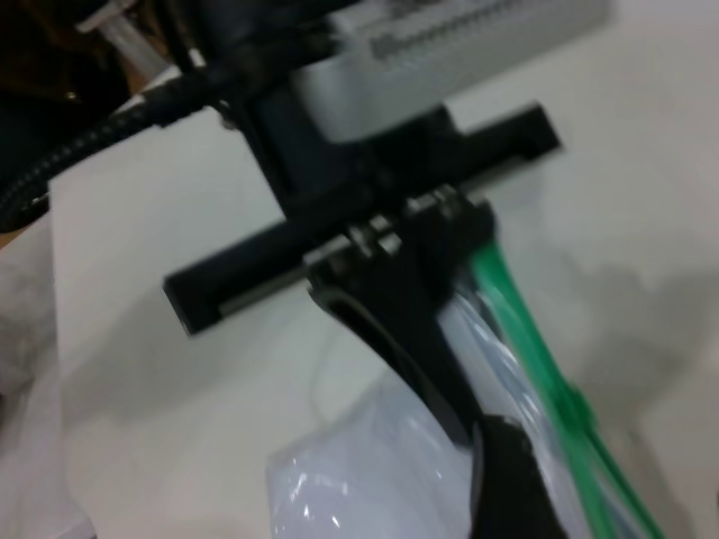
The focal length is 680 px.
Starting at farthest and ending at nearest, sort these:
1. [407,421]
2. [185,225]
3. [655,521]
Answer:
[185,225], [407,421], [655,521]

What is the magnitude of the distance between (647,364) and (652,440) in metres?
0.04

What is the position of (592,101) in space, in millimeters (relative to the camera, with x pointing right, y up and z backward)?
(140, 102, -404)

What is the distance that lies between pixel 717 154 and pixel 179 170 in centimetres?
41.7

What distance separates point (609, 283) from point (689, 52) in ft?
0.50

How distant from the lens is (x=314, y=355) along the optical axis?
0.42 metres

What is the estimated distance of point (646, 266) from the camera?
33.8 cm

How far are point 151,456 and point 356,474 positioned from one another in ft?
0.52

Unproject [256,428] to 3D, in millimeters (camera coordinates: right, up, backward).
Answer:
(-58, -92, -413)

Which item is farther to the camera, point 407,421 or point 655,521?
point 407,421

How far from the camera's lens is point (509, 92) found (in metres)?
0.44

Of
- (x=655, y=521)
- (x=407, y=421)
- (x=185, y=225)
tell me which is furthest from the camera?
(x=185, y=225)

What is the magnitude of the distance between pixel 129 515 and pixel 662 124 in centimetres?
38.9

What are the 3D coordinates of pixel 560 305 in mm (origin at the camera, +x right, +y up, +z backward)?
(106, -16, -352)

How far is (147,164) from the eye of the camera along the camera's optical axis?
626 millimetres

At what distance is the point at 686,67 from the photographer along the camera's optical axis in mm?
385

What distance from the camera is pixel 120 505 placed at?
0.44 metres

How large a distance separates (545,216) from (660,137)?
0.234ft

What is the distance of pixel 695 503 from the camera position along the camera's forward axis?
278 millimetres

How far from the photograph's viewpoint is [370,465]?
1.177 feet

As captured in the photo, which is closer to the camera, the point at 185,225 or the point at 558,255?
the point at 558,255

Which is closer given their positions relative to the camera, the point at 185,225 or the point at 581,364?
the point at 581,364

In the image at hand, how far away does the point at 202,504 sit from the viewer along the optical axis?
40.6 cm
